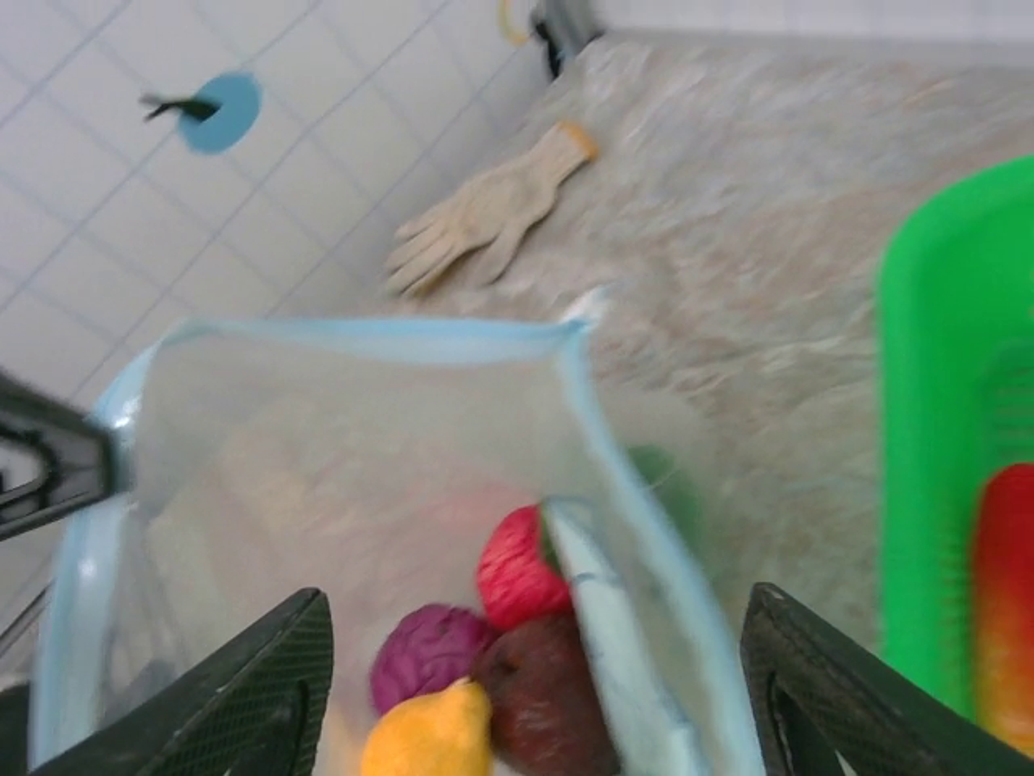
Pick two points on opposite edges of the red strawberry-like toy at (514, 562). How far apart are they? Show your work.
True span ≈ 5.1 cm
Edge pixels: (502, 522), (531, 618)
Span in the image = sqrt((531 - 502)^2 + (618 - 522)^2) = 100 px
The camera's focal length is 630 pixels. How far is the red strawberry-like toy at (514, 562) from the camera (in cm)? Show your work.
Depth = focal length * true span / span in the image = 630 * 5.1 / 100 = 32.1 cm
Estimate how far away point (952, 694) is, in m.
0.216
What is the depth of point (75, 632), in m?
0.138
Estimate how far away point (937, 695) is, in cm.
20.2
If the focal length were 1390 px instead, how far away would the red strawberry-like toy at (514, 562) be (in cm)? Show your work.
Depth = focal length * true span / span in the image = 1390 * 5.1 / 100 = 70.9 cm
